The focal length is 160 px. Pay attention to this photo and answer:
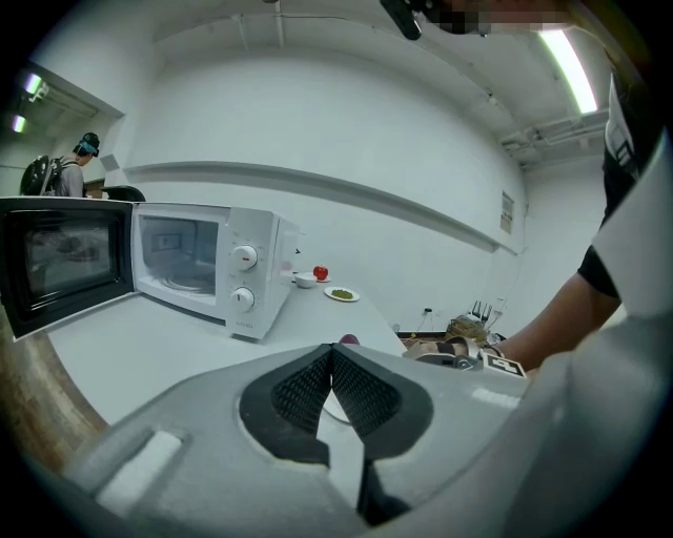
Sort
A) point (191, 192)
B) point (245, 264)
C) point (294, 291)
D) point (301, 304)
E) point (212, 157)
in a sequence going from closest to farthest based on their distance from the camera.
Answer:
point (245, 264)
point (301, 304)
point (294, 291)
point (212, 157)
point (191, 192)

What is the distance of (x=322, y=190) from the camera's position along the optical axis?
4.347 ft

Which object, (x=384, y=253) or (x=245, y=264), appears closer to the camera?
(x=245, y=264)

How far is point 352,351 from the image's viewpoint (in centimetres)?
9.5

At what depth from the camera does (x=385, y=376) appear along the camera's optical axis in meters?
0.064

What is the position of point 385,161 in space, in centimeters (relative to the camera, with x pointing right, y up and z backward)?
(46.8, 93.0, -121.2)

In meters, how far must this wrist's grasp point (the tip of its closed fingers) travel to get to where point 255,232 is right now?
0.216

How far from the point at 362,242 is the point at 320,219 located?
17.34 inches

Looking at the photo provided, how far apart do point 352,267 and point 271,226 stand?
1.282 metres

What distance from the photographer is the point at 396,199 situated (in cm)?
134.7

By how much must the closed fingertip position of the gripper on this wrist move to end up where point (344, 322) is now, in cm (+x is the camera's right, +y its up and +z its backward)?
(2.7, -11.1, -34.2)

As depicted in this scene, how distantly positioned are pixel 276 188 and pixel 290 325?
50.34 inches

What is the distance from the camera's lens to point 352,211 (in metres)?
1.392

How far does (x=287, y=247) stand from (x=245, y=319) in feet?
0.636

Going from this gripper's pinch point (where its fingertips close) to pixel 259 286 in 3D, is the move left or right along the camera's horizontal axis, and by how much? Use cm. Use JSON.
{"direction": "left", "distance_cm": 13.4}

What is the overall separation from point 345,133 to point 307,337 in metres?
1.526

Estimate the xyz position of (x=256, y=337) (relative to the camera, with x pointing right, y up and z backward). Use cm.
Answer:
(-15.0, -14.1, -28.0)

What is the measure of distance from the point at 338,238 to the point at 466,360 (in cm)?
132.9

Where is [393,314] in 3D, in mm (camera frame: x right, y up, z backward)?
(679, -534, -1648)

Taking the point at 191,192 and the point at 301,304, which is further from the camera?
the point at 191,192

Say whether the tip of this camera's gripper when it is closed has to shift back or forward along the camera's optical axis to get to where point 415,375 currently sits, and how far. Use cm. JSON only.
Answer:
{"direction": "back", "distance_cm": 4.9}

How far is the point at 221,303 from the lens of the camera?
29.1cm

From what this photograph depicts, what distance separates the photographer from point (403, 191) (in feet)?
4.215

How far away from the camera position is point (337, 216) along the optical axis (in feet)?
4.543

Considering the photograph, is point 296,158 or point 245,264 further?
point 296,158

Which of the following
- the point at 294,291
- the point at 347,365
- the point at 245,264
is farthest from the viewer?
the point at 294,291

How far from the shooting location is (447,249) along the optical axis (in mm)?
1589
